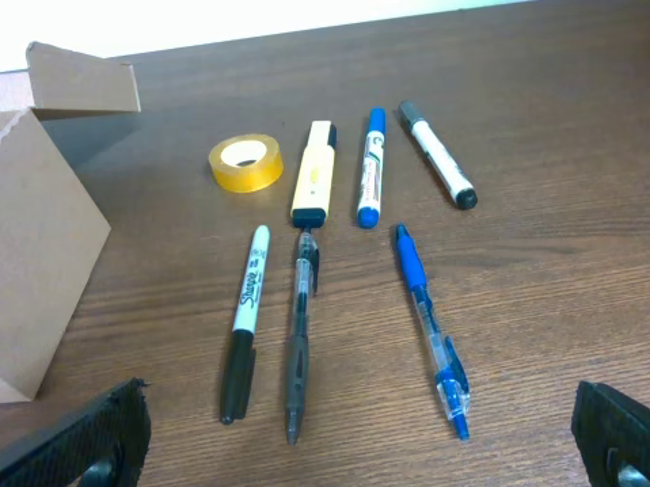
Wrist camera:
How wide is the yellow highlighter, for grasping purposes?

around 2.6 cm

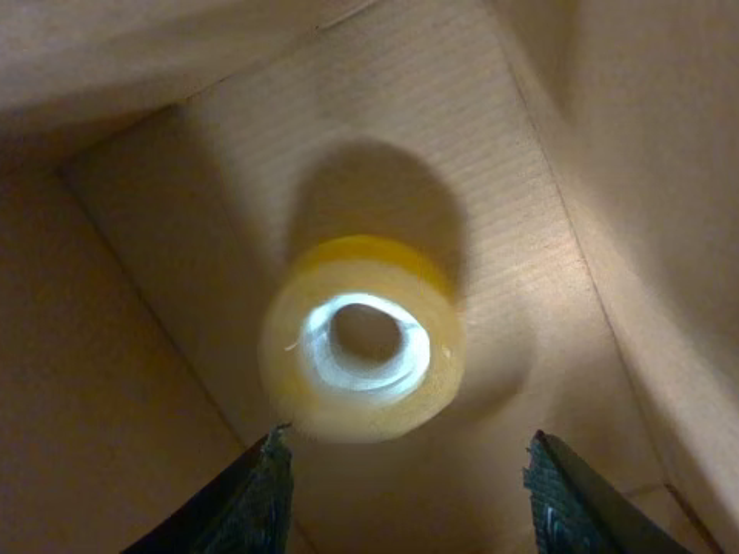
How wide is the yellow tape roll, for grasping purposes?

around 6.0 cm

